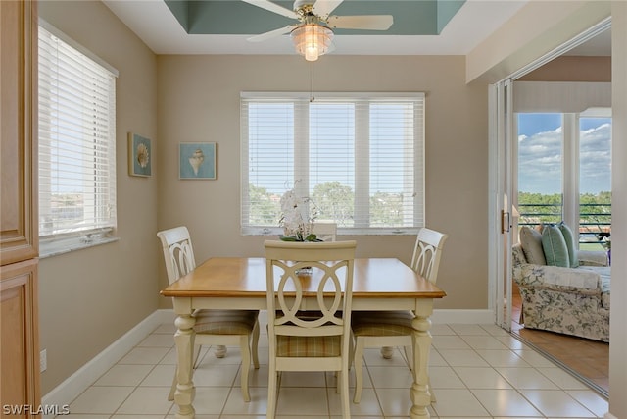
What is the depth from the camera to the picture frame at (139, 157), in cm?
317.5
